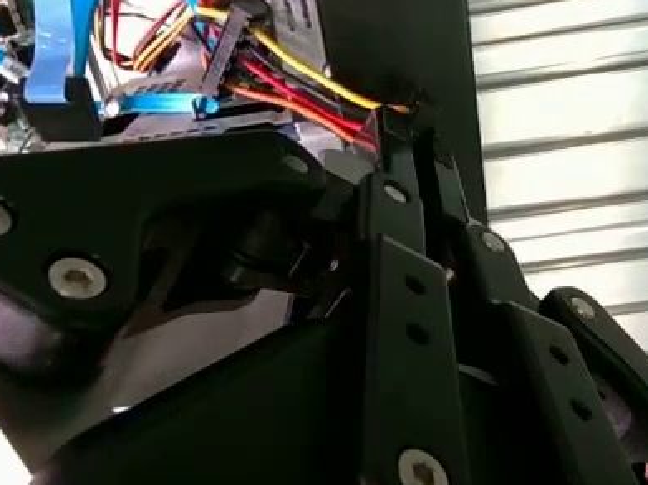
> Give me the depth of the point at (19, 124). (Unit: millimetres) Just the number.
342
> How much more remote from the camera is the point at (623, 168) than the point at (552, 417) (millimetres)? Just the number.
275
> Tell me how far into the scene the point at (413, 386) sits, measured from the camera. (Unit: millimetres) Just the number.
77
